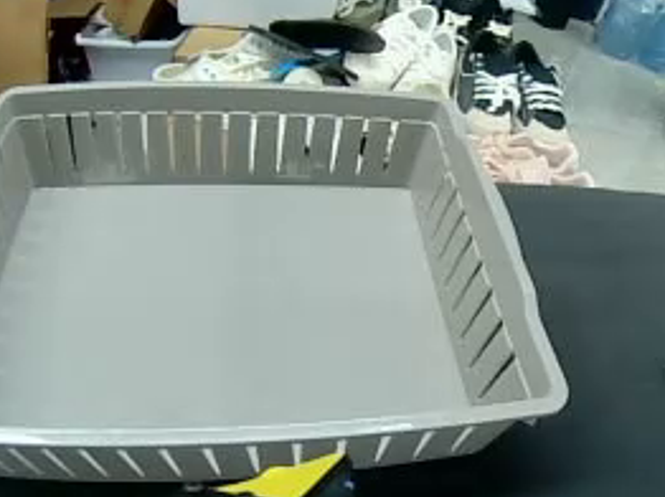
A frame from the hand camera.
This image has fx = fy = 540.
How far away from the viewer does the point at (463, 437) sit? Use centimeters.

23 cm.

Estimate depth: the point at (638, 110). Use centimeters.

222 cm.

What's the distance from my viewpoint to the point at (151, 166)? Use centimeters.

38 cm.

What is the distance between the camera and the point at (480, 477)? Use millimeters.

263 mm.

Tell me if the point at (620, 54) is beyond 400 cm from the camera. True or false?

False.

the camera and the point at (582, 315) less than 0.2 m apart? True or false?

False.

